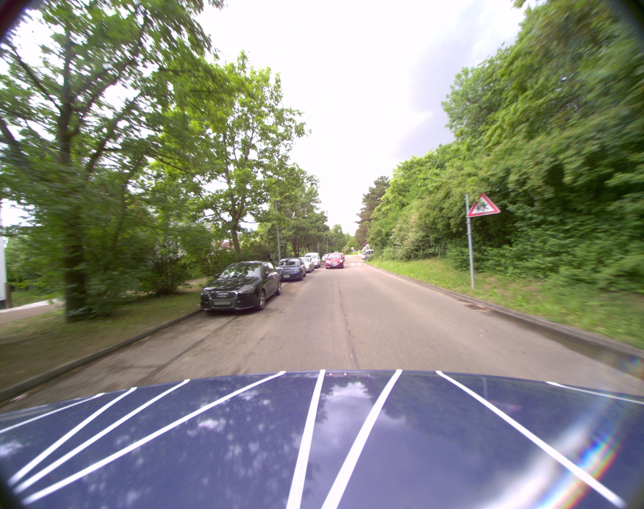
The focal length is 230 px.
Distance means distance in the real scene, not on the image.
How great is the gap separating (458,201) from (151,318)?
9.93 meters

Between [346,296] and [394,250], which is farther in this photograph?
[394,250]

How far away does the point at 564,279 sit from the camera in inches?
207

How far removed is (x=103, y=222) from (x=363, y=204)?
48.3 m

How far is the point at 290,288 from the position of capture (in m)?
11.7

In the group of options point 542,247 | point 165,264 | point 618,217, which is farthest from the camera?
point 165,264

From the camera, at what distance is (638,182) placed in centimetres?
334

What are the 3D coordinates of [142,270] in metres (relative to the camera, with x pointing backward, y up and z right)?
(-7.98, -0.46, -6.38)

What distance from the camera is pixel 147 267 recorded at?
8.30m

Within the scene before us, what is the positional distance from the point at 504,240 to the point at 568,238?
320cm

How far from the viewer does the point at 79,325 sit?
16.4 ft

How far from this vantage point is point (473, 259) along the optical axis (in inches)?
333

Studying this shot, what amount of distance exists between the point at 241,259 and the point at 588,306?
39.4 feet

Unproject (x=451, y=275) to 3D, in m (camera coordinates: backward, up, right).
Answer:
(-10.12, -0.82, 5.73)

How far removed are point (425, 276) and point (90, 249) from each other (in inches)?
488

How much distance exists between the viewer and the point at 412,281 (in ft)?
38.0

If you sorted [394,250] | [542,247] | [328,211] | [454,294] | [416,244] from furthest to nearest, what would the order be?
[328,211], [394,250], [416,244], [454,294], [542,247]

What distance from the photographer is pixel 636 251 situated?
4.53m

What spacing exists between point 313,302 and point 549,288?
651 cm

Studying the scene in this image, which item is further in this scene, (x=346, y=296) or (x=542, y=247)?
(x=346, y=296)

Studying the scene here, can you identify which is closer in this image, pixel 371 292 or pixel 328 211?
pixel 371 292

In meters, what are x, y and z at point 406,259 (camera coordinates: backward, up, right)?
(-17.47, -0.19, 6.42)

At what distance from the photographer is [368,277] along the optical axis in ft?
48.6
